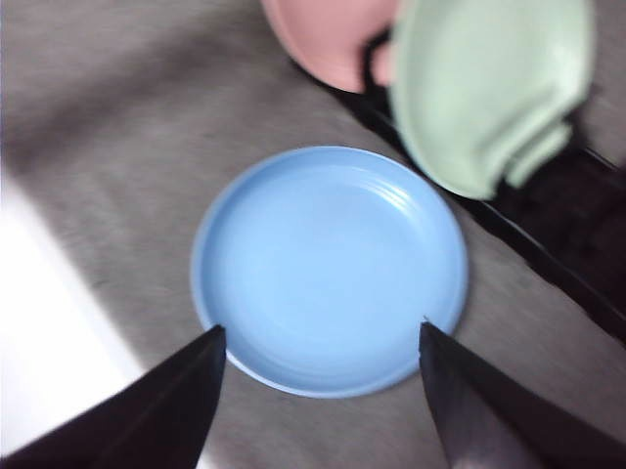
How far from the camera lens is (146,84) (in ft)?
1.421

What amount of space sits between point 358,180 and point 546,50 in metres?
0.188

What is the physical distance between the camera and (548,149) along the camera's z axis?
0.365 metres

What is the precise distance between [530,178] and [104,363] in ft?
1.148

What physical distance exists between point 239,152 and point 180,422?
329 mm

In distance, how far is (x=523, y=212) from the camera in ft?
1.150

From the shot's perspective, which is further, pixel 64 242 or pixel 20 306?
pixel 64 242

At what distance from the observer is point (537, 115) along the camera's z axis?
375mm

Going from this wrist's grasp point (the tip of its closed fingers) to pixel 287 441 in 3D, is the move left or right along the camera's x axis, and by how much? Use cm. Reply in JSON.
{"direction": "left", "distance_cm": 2.4}

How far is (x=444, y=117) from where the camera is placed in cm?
33.9

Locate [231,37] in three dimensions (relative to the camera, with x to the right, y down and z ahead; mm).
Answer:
(-93, -203, 459)

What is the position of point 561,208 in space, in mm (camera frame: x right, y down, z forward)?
(195, -20, 358)

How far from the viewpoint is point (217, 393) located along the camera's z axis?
0.114 metres

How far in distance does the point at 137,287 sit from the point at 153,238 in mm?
42

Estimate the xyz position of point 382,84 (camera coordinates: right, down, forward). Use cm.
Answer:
(5.4, -13.0, 38.5)

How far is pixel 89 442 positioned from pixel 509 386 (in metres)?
0.075

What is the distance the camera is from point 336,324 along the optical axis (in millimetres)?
326

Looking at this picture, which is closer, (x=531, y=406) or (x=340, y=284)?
(x=531, y=406)

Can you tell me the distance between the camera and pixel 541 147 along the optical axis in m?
0.367

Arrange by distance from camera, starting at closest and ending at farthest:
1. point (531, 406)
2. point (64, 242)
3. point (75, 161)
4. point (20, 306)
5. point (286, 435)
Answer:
point (531, 406), point (286, 435), point (20, 306), point (64, 242), point (75, 161)

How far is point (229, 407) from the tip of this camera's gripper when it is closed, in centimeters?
21.6

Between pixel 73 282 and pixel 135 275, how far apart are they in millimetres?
48

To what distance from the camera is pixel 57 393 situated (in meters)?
0.313

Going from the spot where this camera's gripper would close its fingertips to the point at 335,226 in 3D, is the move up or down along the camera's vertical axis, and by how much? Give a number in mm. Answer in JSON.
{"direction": "up", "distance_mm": 35}

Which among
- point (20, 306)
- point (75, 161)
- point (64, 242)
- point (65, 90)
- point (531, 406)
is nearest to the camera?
point (531, 406)

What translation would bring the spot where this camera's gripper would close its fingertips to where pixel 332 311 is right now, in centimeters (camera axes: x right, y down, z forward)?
(0.7, 2.9, 20.7)

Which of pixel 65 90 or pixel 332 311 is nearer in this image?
pixel 332 311
